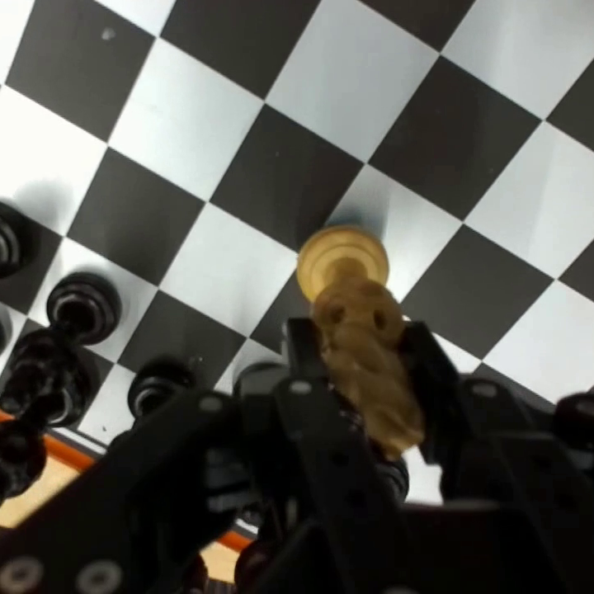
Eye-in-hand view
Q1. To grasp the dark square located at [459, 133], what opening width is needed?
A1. 3.8 centimetres.

